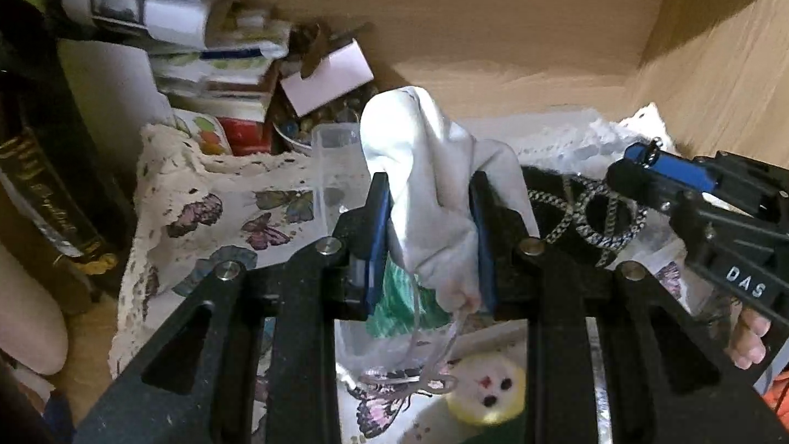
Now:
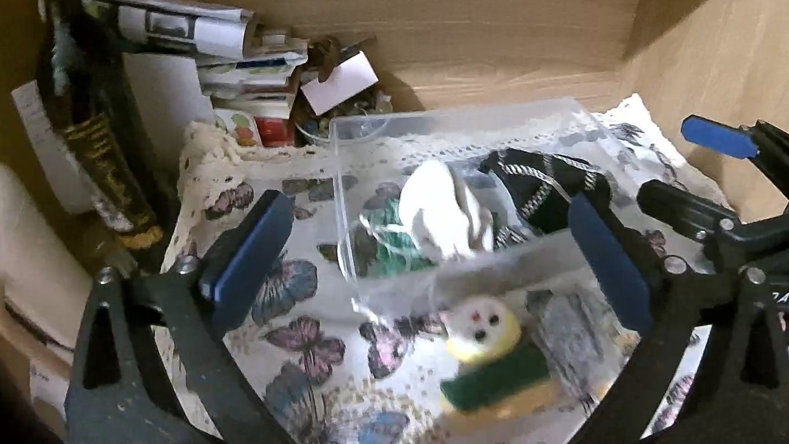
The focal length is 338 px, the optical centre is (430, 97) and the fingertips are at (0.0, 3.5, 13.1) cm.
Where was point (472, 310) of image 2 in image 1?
[481, 374]
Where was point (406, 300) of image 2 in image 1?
[401, 348]
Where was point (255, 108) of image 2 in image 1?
[223, 108]
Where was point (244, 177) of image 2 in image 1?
[211, 189]
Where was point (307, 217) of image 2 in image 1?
[284, 242]
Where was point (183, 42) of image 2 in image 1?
[134, 27]
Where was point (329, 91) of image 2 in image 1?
[314, 87]
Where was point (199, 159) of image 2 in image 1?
[158, 166]
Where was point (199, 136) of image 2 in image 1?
[158, 140]
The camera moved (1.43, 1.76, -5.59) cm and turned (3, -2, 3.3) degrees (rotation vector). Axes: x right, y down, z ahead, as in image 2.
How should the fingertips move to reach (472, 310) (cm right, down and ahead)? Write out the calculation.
Same point in image 1: (481, 374)
Lens distortion: too large to triangulate
Depth by eye ≈ 18.2 cm
Right of the camera ≈ 2.6 cm
Down from the camera ≈ 13.5 cm
From the fingertips = (right, down, depth) - fingertips = (2.6, 13.5, 18.2) - (0.0, 3.5, 13.1) = (2.6, 10.0, 5.1) cm
Would closing now pinch that exact spot? no
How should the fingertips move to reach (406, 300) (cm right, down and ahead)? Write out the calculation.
Same point in image 1: (401, 348)
Lens distortion: too large to triangulate
Depth by eye ≈ 17.8 cm
Right of the camera ≈ -1.5 cm
Down from the camera ≈ 12.3 cm
From the fingertips = (right, down, depth) - fingertips = (-1.5, 12.3, 17.8) - (0.0, 3.5, 13.1) = (-1.5, 8.8, 4.7) cm
Would closing now pinch that exact spot? no
